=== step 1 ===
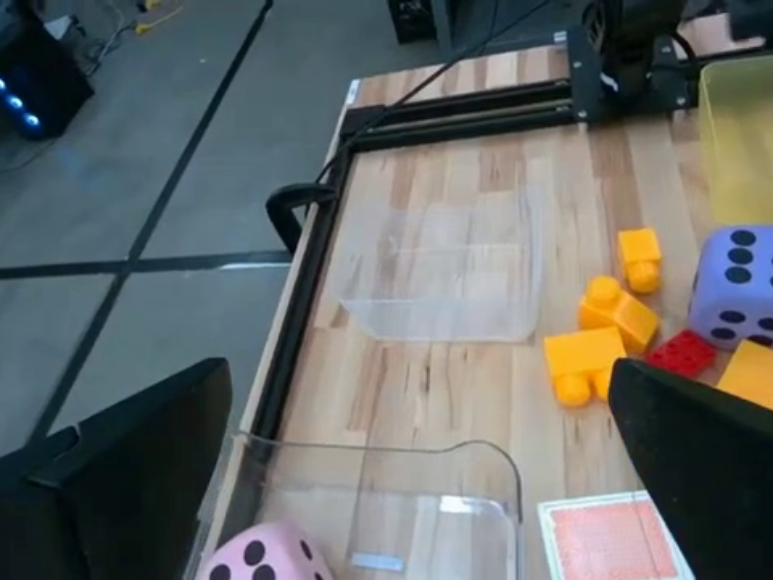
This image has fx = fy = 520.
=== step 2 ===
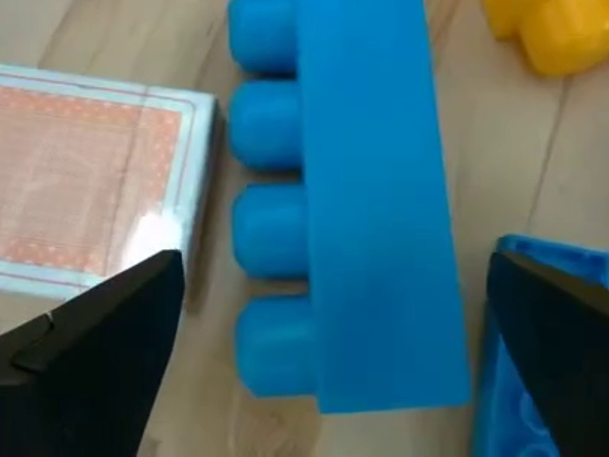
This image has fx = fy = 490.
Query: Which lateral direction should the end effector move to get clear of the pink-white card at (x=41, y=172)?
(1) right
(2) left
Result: 1
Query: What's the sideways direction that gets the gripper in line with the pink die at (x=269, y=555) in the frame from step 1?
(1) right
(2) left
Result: 2
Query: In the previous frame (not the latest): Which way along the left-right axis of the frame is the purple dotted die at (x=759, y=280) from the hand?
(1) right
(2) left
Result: 1
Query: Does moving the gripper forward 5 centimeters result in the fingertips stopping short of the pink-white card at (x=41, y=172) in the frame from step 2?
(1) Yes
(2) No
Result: 2
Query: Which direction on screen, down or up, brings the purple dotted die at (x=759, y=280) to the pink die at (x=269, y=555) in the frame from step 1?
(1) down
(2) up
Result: 1
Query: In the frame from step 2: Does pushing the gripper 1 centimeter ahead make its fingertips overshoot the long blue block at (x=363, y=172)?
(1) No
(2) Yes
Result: 1
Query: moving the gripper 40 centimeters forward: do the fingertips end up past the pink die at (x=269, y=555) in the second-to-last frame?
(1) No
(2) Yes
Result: 2
